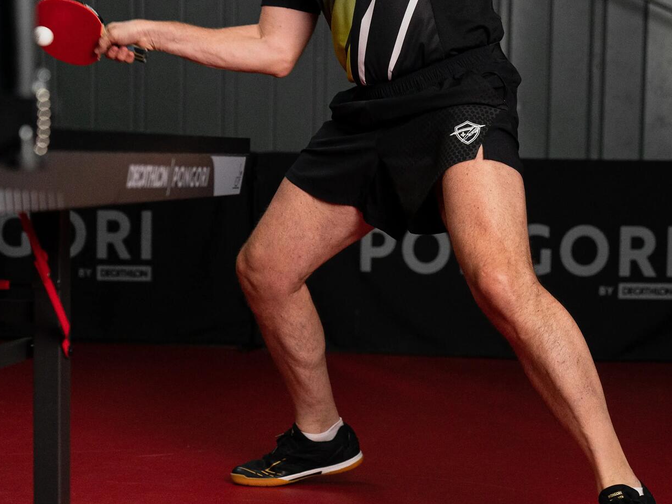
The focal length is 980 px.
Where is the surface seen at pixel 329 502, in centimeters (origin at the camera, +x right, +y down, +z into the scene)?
(-2, 65, 253)

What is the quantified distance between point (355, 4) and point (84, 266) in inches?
122

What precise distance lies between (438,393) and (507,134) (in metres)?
1.87

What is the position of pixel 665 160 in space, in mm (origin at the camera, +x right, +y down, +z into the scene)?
(1744, -486, 5208)

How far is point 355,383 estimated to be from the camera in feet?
13.5

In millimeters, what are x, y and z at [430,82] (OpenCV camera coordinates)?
(224, -401, 2338)

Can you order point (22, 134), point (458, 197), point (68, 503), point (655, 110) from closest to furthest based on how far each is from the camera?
point (22, 134) → point (68, 503) → point (458, 197) → point (655, 110)

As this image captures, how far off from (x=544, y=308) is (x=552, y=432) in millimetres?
1316

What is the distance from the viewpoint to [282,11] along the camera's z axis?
8.57 ft

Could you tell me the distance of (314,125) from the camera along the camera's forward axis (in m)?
6.49

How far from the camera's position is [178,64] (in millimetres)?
6635

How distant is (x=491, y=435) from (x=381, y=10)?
1.54 metres

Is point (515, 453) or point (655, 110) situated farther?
point (655, 110)

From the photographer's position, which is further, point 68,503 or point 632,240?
point 632,240

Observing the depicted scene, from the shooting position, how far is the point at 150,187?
4.41ft

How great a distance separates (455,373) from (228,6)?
3.30 m

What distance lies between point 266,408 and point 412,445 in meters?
0.72

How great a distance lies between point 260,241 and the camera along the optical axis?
2.56 metres

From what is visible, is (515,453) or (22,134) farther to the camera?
(515,453)

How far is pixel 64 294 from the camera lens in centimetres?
160

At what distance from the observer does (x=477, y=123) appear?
226 cm

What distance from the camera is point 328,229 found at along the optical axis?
2.53 m

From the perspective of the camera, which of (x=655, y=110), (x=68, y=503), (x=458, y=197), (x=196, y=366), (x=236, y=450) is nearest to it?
(x=68, y=503)
